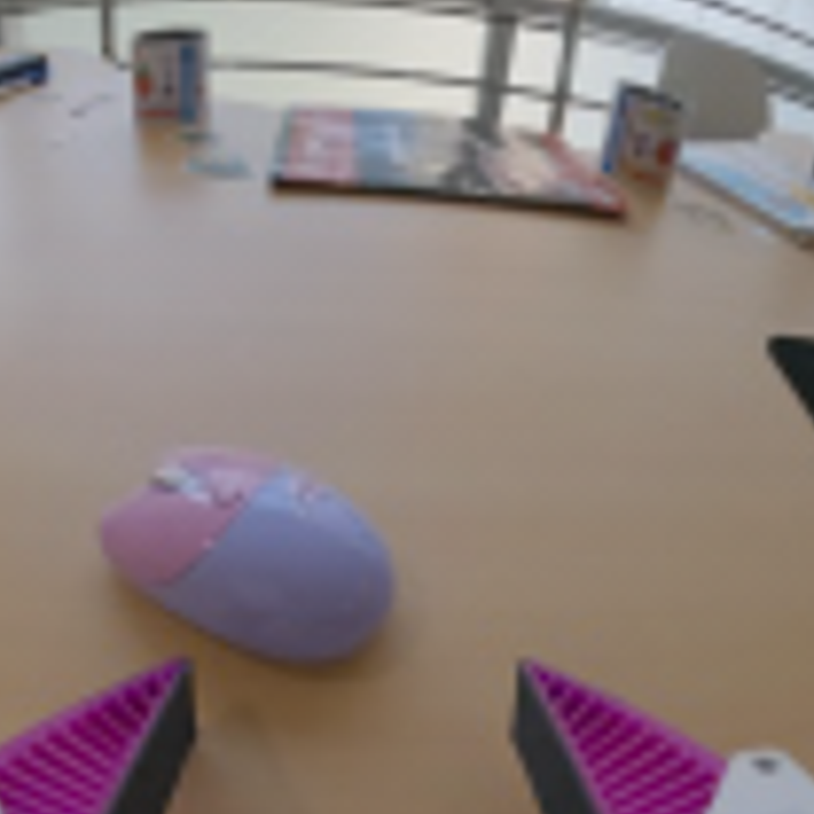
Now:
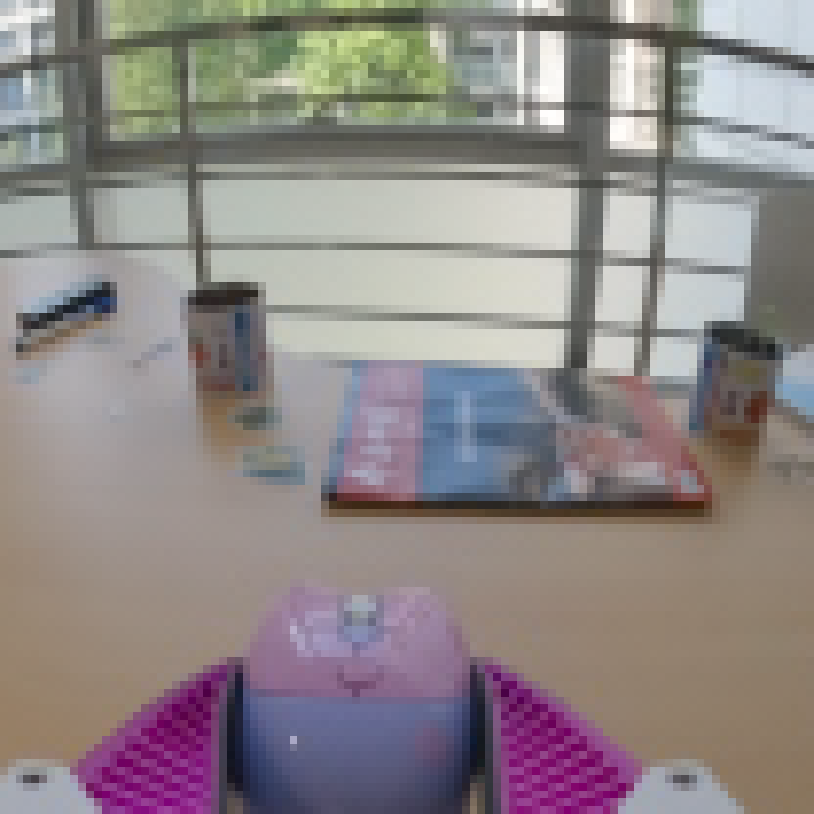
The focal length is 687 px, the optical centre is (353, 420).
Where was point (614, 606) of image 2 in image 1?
[546, 269]
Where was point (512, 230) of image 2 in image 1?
[417, 58]
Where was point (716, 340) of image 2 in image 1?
[627, 94]
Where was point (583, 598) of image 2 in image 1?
[517, 260]
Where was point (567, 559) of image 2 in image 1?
[498, 235]
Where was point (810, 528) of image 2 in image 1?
[718, 250]
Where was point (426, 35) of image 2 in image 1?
out of view
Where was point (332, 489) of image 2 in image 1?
[278, 176]
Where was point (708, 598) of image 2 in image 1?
[631, 275]
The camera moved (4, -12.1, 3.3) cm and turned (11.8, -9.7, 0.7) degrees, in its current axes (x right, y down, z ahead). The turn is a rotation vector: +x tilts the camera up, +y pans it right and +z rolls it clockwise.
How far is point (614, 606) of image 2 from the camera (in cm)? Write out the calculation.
Same point in image 1: (546, 269)
Lens distortion: too large to triangulate
Estimated depth ≈ 36.9 cm
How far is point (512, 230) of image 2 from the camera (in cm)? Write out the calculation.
Same point in image 1: (417, 58)
Lens distortion: too large to triangulate
Estimated depth ≈ 180.6 cm
